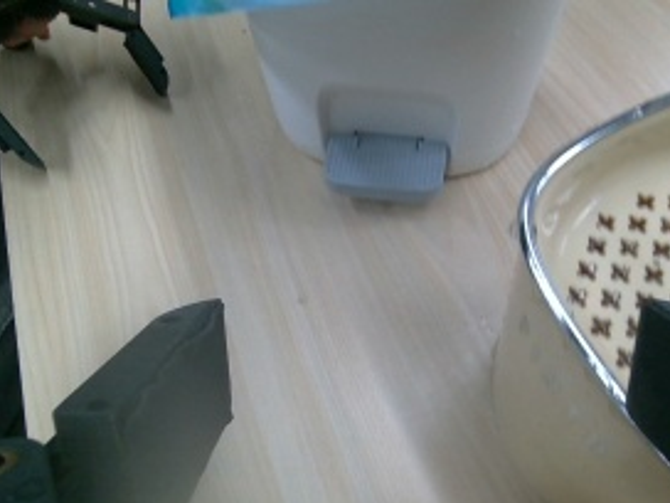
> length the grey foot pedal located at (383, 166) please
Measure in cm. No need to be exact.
Probably 7 cm.
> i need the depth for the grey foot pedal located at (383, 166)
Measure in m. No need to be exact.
Somewhere near 0.30 m.
